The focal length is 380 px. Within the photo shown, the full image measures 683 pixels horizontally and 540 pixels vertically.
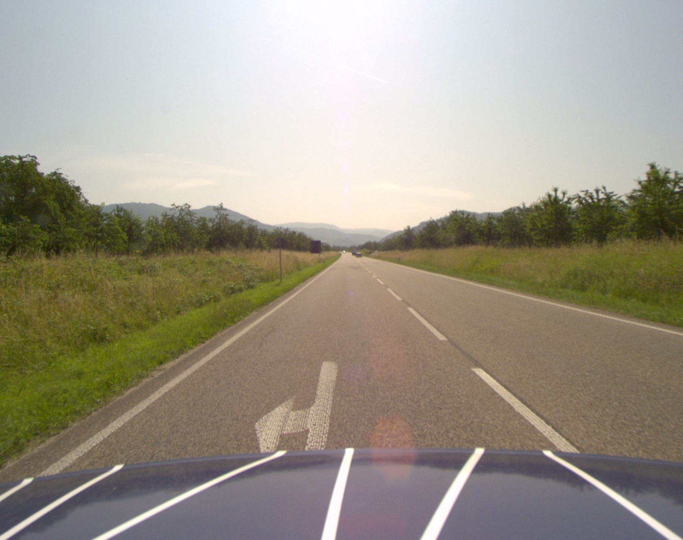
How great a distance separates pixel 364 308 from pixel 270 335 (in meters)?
4.23

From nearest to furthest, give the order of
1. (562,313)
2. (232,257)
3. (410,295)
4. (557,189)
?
(562,313)
(410,295)
(232,257)
(557,189)

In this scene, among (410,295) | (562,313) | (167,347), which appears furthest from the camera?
(410,295)

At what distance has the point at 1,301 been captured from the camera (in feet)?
24.6

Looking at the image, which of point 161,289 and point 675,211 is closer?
point 161,289

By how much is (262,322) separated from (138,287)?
12.9 feet

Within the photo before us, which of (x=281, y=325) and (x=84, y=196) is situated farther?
(x=84, y=196)

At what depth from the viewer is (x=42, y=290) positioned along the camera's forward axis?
8629 millimetres

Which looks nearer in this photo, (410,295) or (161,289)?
(161,289)

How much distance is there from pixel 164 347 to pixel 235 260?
50.8ft

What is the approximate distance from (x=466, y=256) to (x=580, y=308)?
20.3m

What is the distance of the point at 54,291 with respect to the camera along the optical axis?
8.76 metres

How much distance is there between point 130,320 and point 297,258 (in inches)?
1131

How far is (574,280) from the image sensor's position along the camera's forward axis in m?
13.9

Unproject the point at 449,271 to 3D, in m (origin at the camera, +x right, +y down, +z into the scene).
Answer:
(7.30, 0.05, 25.71)

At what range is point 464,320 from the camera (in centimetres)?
929

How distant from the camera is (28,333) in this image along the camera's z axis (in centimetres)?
676

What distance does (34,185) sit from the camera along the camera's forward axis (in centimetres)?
3988

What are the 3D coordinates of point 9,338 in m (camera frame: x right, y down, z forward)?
(-5.28, 1.08, 6.28)

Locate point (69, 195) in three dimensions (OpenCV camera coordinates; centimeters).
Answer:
(-3116, -859, 4453)

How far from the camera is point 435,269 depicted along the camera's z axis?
29763 millimetres

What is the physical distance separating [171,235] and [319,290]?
2899cm

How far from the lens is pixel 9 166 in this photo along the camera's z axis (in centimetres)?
3990
